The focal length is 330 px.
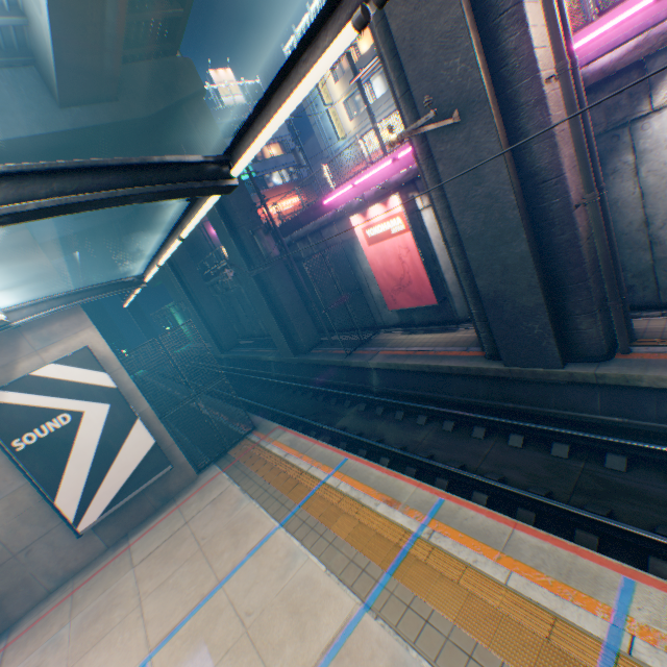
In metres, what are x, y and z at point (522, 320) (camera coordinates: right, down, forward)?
(4.87, -0.34, 8.59)

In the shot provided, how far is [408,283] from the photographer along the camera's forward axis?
44.0 feet

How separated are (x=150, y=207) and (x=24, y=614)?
85.8 feet

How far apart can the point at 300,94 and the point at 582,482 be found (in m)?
8.57

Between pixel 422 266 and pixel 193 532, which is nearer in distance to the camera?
pixel 193 532

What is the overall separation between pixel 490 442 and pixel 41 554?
12.6 meters

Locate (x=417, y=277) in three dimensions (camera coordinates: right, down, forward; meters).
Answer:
(3.25, -2.16, 12.92)

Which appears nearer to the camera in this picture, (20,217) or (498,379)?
(20,217)

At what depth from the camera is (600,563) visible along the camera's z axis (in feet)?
15.0

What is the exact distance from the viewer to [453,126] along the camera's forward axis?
293 inches

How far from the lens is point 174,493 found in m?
11.1

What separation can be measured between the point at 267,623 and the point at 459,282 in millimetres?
9503

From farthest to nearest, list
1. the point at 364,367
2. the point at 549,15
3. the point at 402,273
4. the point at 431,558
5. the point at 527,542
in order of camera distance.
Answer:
1. the point at 364,367
2. the point at 402,273
3. the point at 549,15
4. the point at 431,558
5. the point at 527,542

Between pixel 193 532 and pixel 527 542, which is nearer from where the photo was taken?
pixel 527 542

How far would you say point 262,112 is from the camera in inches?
114

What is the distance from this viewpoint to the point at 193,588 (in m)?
7.21

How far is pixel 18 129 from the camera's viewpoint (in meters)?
11.9

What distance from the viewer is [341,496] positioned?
7.80 metres

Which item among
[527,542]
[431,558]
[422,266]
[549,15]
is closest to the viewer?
[527,542]

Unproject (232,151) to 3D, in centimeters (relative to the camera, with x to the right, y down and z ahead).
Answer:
(-105, -190, 349)

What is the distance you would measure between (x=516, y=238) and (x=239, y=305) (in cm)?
2485

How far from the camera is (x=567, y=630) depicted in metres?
4.10

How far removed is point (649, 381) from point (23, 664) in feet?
49.3
